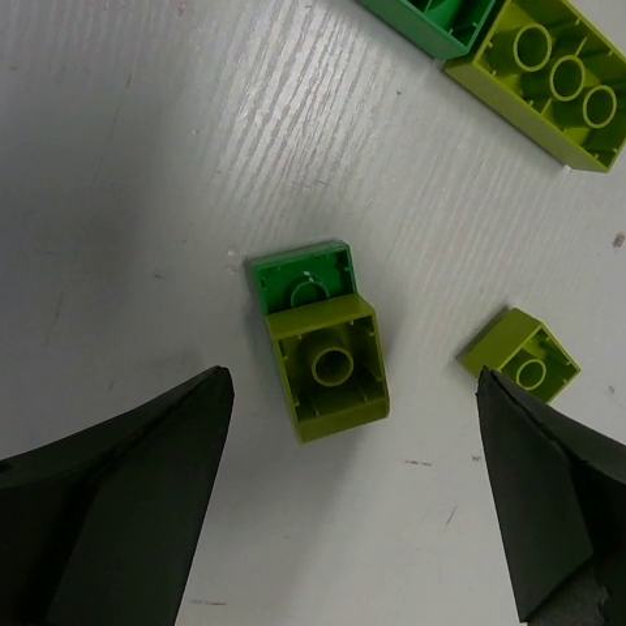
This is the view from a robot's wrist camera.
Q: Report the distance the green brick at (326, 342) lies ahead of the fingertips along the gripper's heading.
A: approximately 12 mm
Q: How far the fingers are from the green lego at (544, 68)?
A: approximately 113 mm
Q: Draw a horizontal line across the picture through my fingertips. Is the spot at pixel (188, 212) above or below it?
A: above
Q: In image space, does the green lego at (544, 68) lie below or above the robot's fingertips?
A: above
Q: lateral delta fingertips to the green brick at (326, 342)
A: left 8 mm
